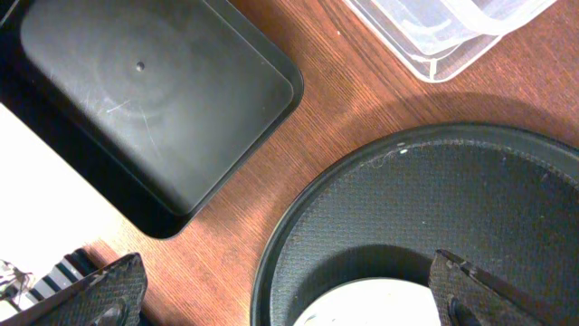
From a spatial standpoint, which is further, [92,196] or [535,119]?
[92,196]

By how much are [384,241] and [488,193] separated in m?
0.103

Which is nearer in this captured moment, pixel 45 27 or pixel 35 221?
pixel 45 27

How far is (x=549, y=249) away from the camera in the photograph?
0.265 meters

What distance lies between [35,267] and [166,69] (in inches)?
9.84

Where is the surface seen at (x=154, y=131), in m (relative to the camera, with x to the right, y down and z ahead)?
(-0.129, -0.030, 0.276)

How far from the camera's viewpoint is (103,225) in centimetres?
29.4

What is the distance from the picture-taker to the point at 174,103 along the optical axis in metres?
0.272

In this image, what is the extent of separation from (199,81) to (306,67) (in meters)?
0.098

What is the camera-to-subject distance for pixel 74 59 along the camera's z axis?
10.79 inches

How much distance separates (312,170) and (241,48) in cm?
12.8

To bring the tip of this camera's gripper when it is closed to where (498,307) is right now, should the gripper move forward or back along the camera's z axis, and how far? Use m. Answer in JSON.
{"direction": "back", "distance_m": 0.030}

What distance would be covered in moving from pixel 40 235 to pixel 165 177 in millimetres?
152

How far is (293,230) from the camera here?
0.279 metres

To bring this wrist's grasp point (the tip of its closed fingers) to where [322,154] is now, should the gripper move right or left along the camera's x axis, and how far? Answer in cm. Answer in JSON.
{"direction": "right", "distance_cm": 3.0}

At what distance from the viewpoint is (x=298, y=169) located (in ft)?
0.899

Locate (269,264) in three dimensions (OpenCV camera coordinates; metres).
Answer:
(-0.021, 0.096, 0.280)

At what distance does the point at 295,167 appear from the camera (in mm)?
274

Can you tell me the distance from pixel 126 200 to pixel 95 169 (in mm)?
40

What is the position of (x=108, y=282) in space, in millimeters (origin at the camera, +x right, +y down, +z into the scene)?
(-48, 31, 76)

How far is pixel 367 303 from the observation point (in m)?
0.274

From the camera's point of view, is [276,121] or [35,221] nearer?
[276,121]

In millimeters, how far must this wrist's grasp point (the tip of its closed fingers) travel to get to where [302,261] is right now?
196

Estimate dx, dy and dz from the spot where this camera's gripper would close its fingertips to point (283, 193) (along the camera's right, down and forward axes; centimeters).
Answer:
(-0.6, -0.6, 18.2)

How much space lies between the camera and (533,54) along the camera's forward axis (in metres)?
0.250
